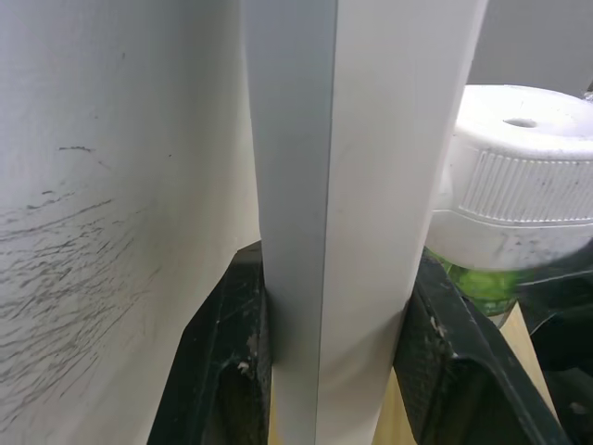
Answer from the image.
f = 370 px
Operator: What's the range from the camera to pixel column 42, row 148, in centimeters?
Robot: 6.9
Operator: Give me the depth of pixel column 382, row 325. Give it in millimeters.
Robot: 68
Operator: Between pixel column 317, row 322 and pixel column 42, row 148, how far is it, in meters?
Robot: 0.062
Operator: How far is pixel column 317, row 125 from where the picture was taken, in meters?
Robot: 0.051
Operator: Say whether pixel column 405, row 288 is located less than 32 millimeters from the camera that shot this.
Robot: no
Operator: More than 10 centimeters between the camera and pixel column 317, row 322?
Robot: no
